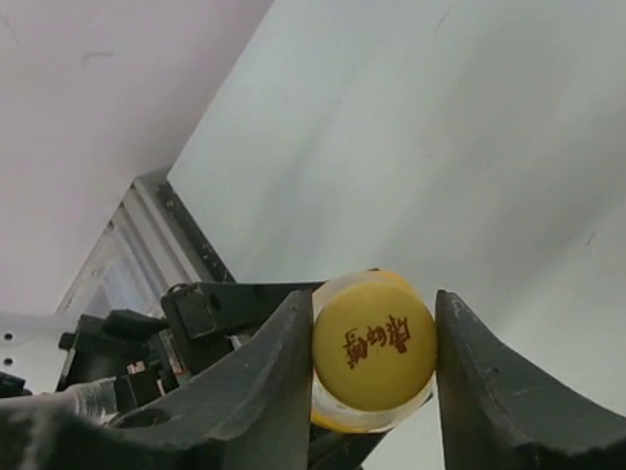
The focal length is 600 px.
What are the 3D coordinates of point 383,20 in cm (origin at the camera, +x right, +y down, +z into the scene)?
(6.6, -20.0, 55.4)

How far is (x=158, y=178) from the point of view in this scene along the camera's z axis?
80.1 centimetres

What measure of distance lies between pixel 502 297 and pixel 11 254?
63.1 centimetres

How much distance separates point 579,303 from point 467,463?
0.31m

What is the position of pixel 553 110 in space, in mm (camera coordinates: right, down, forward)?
(171, -88, 410)

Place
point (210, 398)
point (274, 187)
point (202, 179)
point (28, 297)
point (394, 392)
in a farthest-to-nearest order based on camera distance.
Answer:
point (28, 297) → point (202, 179) → point (274, 187) → point (394, 392) → point (210, 398)

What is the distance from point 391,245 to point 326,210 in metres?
0.09

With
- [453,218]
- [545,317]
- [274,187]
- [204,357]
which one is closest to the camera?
[204,357]

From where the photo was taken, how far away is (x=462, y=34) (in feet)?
1.58

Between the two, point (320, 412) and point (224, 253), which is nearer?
point (320, 412)

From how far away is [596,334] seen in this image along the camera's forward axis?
35.3 cm

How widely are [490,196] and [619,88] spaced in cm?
11.4

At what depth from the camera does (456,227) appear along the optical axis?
17.46 inches

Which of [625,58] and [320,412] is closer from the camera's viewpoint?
[320,412]

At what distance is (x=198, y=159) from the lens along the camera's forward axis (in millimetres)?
713

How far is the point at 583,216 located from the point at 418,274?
0.13 metres

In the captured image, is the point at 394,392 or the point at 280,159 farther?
the point at 280,159

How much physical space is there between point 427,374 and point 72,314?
782 millimetres

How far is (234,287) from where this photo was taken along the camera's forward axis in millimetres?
275

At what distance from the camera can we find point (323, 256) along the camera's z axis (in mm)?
533

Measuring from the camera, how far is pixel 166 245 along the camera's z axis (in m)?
0.71

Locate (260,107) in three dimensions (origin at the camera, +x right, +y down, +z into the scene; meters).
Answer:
(-0.054, -0.136, 0.653)

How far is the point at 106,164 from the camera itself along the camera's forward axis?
771 millimetres
